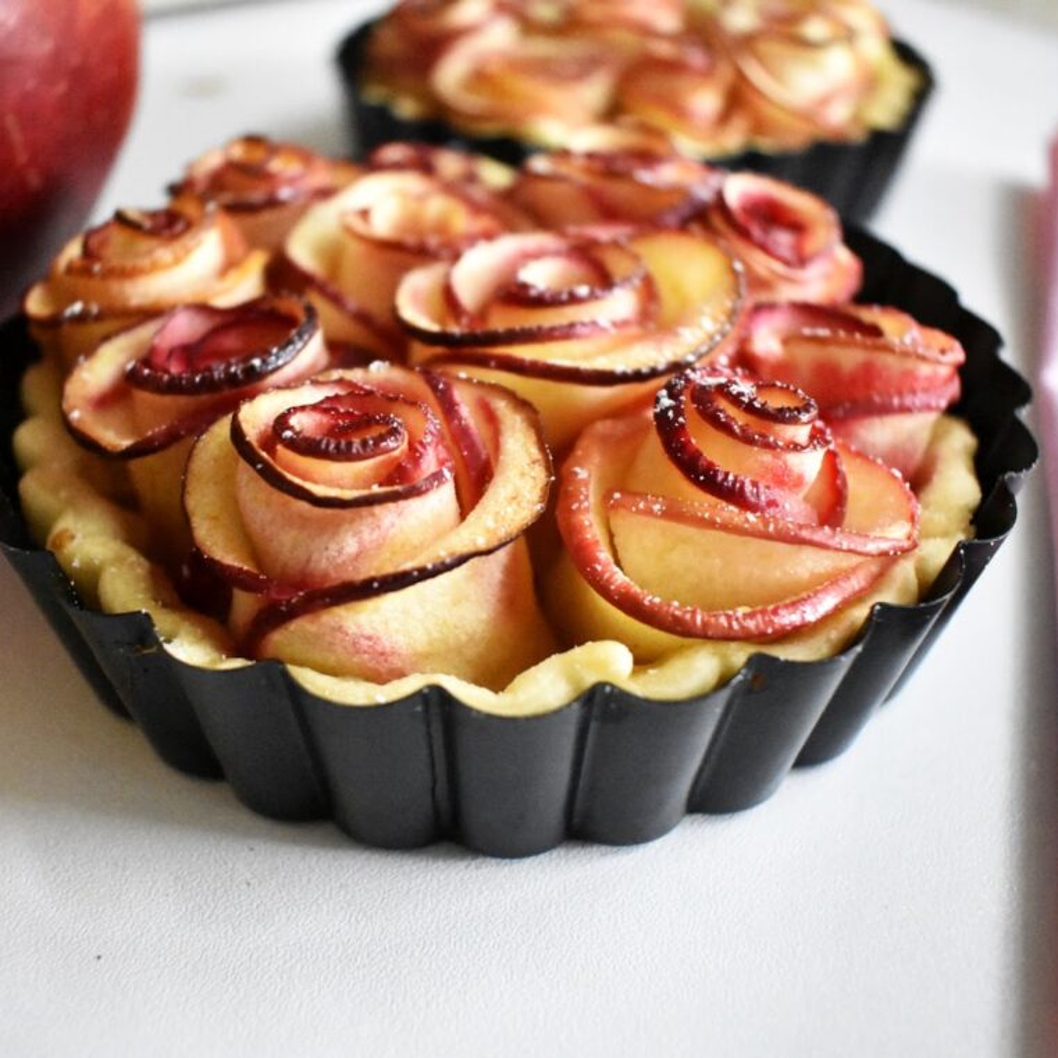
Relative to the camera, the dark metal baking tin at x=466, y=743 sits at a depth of 197 mm.
